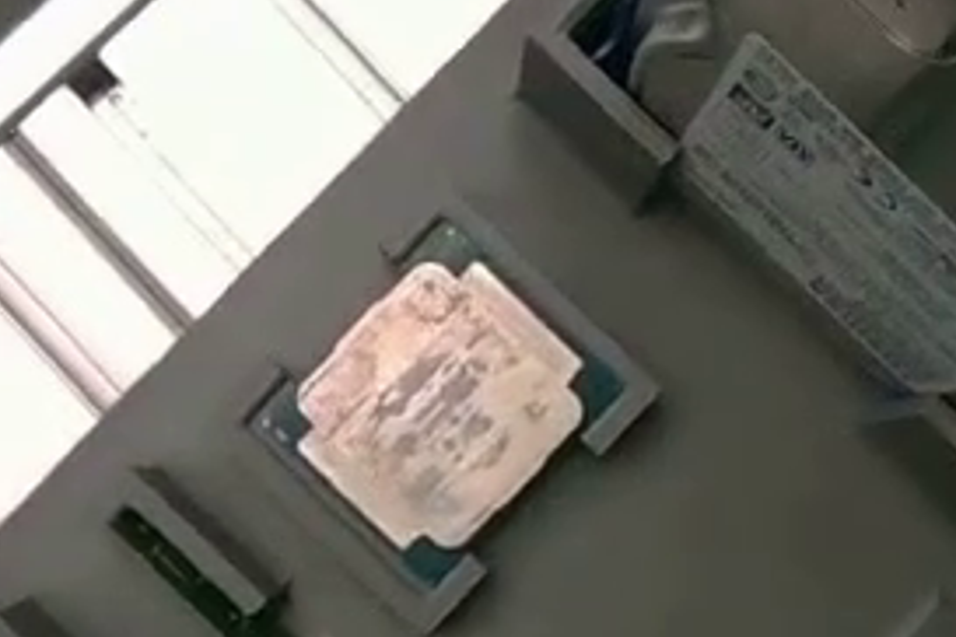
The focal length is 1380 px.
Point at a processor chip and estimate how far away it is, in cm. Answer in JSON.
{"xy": [439, 404], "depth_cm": 25.7}
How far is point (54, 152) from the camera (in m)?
0.278
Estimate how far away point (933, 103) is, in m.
0.153
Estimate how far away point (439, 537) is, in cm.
25.7
